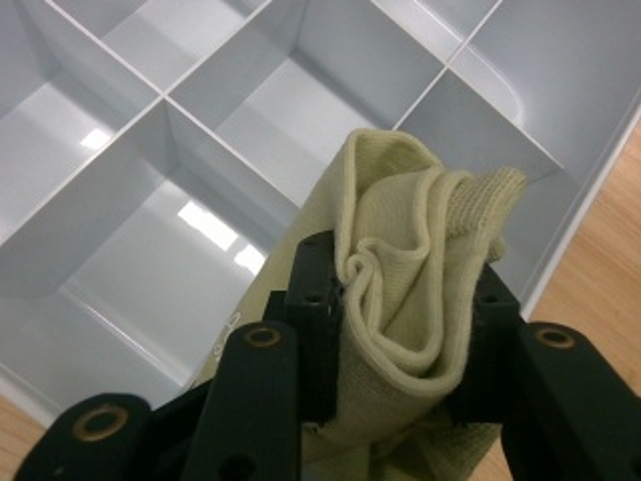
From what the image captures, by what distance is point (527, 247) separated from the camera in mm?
142

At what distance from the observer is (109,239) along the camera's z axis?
0.175 meters

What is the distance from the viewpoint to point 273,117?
199 mm

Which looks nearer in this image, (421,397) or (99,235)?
(421,397)

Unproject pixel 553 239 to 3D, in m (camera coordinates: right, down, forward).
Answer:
(0.072, 0.000, 0.130)

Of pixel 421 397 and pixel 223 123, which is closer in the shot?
pixel 421 397

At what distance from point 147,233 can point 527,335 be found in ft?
0.498

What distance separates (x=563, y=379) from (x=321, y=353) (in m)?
0.037

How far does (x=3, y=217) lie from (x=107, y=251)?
0.128 feet

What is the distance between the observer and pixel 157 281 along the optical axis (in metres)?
0.175

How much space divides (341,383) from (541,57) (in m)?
0.200

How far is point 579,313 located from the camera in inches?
8.38

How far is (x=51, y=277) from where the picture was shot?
156 millimetres

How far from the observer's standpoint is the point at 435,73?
162 mm

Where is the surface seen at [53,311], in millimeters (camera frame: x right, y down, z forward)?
(-98, 26, 164)

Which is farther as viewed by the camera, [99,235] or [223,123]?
[223,123]

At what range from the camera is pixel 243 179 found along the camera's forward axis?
0.149 metres

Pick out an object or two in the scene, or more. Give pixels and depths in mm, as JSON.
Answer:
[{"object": "folded pale yellow cloth", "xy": [401, 271], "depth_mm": 79}]
